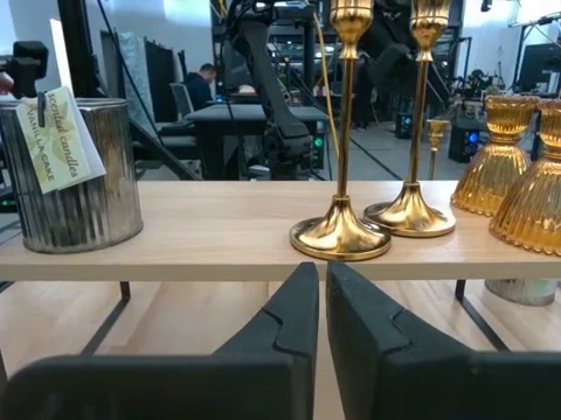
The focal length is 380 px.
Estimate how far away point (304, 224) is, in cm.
26.6
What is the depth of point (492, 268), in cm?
22.8
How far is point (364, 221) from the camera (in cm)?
27.0
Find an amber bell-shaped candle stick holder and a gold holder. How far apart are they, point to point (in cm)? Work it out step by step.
Amber bell-shaped candle stick holder: pixel (551, 217), depth: about 23.6 cm
Gold holder: pixel (332, 237), depth: about 23.6 cm
Offset across the image: about 13.8 cm
Depth offset = 23.6 - 23.6 = 0.0 cm
Straight-line distance = sqrt(offset across the image^2 + depth offset^2) = sqrt(13.8^2 + 0.0^2) = 13.8 cm
